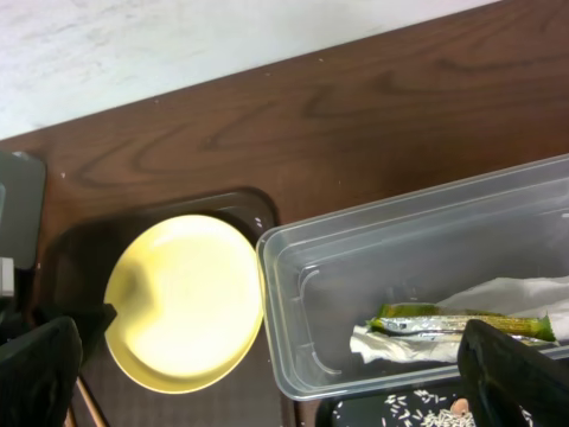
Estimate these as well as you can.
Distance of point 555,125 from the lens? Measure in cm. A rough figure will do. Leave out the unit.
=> 41
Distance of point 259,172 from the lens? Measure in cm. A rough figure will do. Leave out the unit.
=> 46
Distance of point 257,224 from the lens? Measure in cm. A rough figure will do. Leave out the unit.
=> 43
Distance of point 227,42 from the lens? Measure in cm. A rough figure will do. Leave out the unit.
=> 48
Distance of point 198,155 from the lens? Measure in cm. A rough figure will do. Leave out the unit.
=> 49
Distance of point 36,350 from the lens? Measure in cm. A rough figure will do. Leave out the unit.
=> 8
